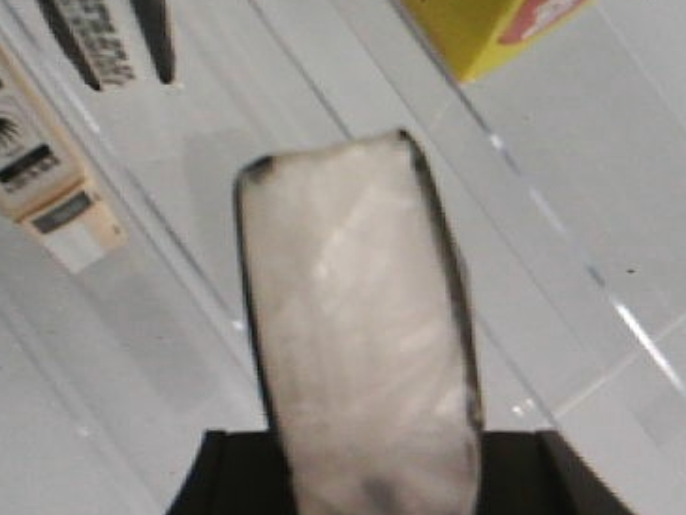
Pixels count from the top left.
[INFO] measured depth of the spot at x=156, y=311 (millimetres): 325
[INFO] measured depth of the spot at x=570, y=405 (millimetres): 340
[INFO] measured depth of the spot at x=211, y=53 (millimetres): 342
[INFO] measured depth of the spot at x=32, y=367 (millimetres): 317
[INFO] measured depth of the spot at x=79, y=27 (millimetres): 215
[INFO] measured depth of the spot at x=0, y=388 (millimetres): 314
